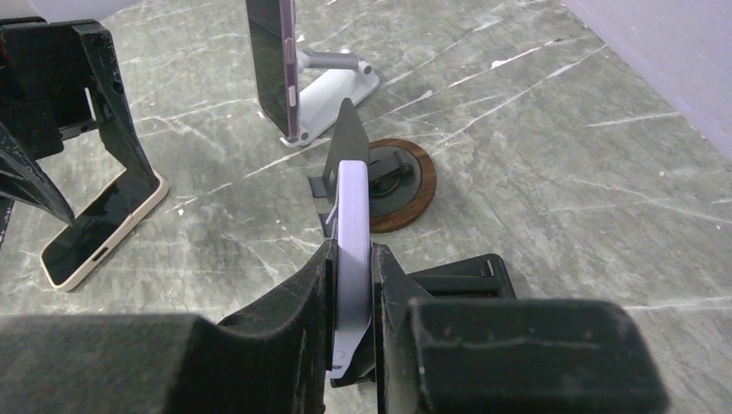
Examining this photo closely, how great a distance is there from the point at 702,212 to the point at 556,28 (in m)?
0.215

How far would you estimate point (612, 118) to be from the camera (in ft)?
0.998

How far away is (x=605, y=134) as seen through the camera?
0.983ft

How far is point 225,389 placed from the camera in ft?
0.135

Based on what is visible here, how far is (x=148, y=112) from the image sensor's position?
1.635 feet

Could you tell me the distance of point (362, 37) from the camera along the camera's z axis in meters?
0.443

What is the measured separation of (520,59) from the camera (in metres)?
0.360

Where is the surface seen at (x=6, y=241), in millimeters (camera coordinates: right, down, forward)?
(-452, 44, 458)

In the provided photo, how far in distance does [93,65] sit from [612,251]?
39.6 cm

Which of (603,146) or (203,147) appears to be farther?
(203,147)

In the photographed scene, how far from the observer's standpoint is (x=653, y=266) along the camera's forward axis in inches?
9.70

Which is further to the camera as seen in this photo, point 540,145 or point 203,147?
point 203,147

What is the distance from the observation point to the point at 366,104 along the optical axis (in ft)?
1.278

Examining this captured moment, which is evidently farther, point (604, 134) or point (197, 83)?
point (197, 83)

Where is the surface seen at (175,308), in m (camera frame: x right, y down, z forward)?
(-0.180, 0.094, 0.339)

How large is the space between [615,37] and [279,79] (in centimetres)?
30.4

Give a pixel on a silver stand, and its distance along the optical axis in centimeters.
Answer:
[342,84], 40.2 centimeters

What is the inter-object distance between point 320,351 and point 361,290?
3.7 cm
